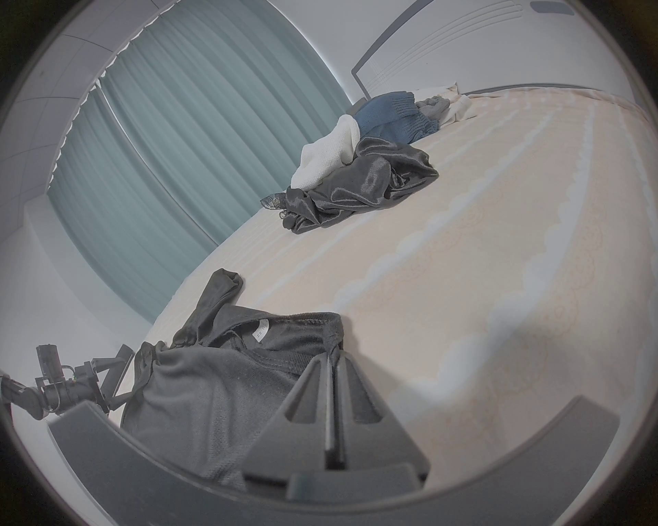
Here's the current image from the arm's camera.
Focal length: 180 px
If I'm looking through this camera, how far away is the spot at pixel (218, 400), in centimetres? 10.1
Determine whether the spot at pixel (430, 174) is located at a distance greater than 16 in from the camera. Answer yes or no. no
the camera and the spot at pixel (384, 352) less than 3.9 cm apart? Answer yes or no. no
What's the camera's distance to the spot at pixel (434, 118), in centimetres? 28.4
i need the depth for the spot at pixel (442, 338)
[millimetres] 66
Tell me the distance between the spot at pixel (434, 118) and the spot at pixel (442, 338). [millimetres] 452
